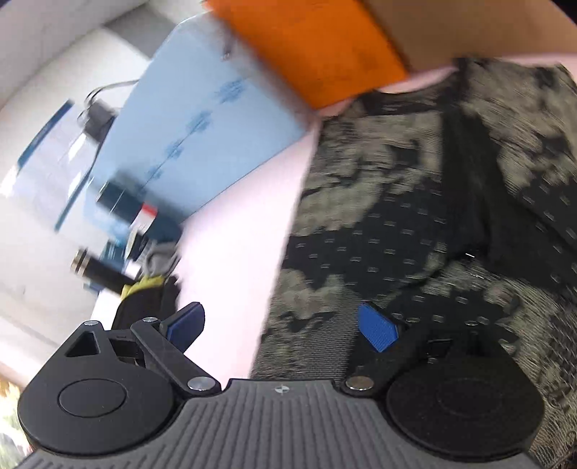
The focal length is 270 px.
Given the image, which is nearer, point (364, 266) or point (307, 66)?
point (364, 266)

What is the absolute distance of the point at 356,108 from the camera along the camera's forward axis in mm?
356

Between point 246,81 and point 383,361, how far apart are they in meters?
0.399

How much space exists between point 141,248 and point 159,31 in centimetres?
375.4

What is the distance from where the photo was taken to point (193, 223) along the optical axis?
59.4 cm

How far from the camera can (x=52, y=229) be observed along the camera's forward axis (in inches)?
70.26

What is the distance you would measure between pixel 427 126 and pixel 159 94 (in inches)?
15.75

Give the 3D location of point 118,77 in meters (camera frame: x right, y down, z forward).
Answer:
(-1.871, -1.890, 2.285)

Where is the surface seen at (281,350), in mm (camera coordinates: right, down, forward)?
(2, 103, 237)

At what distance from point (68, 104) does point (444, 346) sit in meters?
3.296

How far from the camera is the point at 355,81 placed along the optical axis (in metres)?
0.352

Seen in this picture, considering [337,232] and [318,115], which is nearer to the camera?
[337,232]

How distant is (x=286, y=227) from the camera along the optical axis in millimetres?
334

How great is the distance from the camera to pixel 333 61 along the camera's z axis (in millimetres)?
334

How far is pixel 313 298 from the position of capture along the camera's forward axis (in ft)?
0.806

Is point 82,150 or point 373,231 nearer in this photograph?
point 373,231

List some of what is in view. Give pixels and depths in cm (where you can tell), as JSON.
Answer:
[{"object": "cardboard box", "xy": [486, 25]}, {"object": "orange panel", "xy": [309, 47], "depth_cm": 32.3}, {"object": "light blue panel", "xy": [202, 130], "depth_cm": 42.7}]

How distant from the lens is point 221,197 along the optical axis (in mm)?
548
